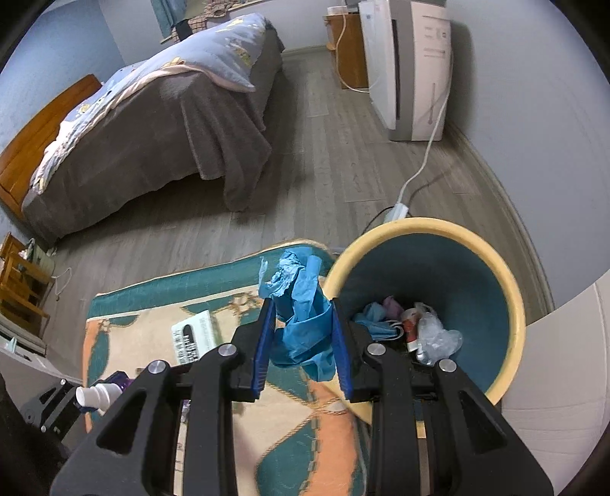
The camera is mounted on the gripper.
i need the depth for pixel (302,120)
1001 millimeters
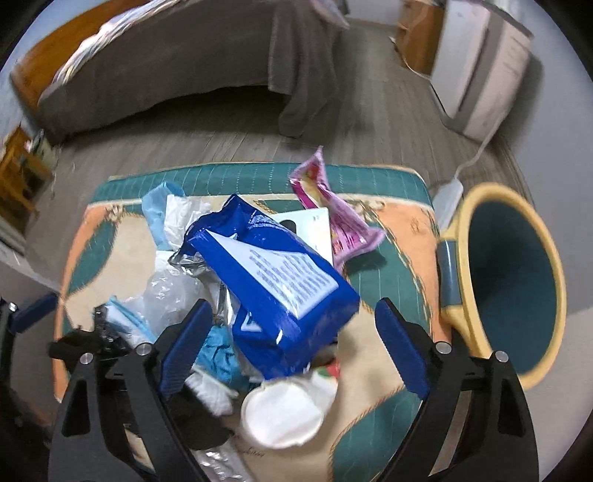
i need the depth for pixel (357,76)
840 millimeters
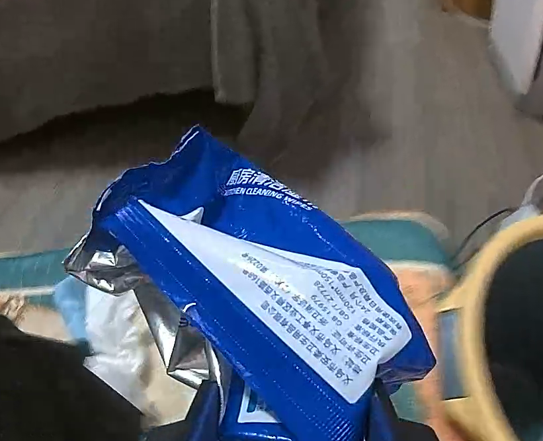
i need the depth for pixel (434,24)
1189 millimeters
